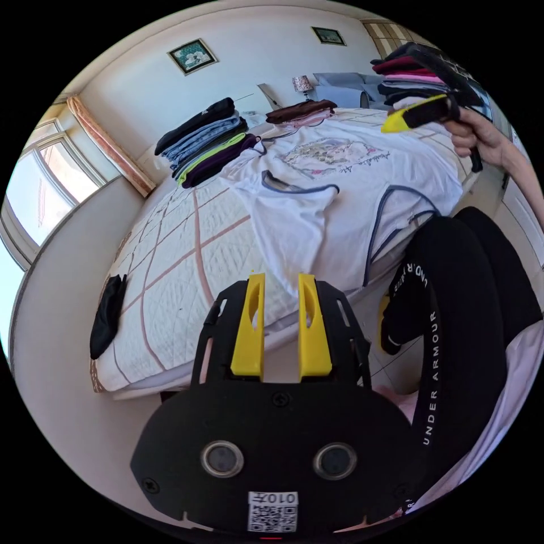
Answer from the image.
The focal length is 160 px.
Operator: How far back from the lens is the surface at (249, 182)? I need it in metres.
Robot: The surface at (249, 182) is at a depth of 0.358 m.
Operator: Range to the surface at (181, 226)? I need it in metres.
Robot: The surface at (181, 226) sits 0.405 m from the camera.
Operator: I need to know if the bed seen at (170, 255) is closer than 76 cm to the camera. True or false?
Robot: True
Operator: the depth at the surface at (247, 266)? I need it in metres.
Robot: In this image, the depth of the surface at (247, 266) is roughly 0.236 m.
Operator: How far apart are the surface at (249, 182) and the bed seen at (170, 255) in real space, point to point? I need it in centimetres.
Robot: The segment joining the surface at (249, 182) and the bed seen at (170, 255) has a length of 26.8 cm.
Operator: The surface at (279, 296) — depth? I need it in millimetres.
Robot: From the lens, the surface at (279, 296) is about 233 mm away.
